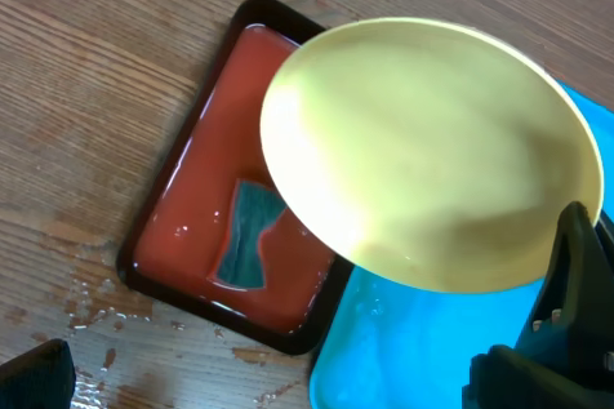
With respect to the gripper tips, the lateral displacement of the turquoise tray at (409, 334) is 5.2 inches to the right.
The turquoise tray at (409, 334) lies at roughly 16.5 inches from the camera.
